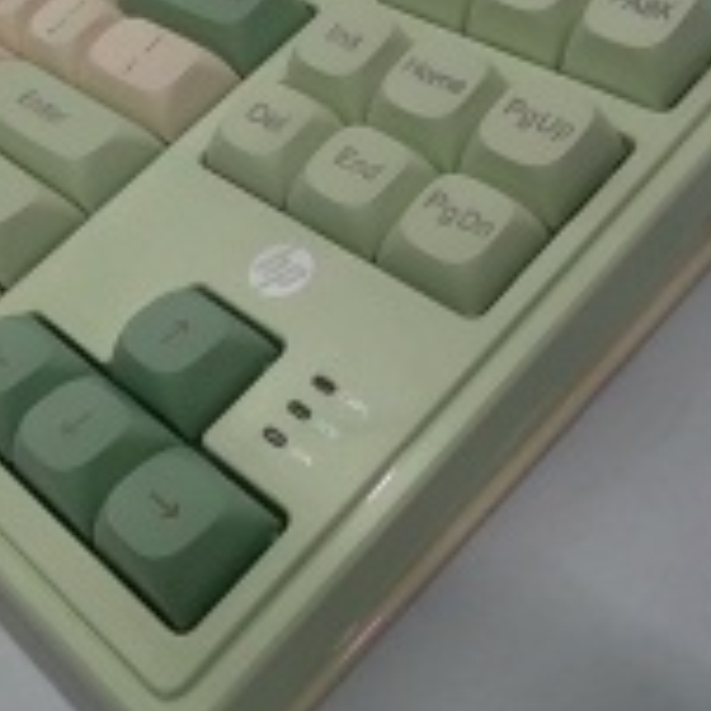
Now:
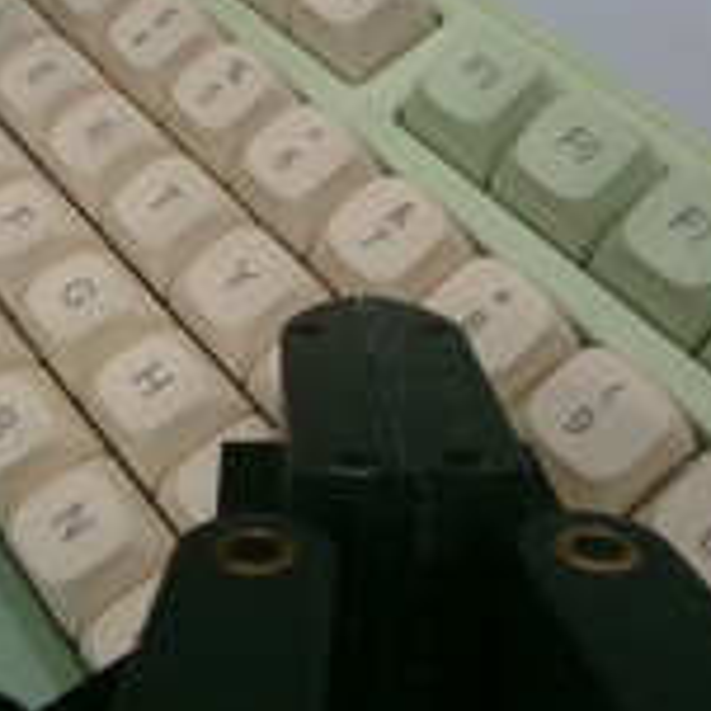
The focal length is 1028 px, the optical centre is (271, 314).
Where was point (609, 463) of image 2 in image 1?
out of view
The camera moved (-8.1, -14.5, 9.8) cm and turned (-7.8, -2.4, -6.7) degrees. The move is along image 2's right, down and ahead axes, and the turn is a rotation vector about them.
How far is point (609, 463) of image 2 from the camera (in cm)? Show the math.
Same point in image 1: out of view, so can't triangulate
Estimated depth ~ 11.8 cm
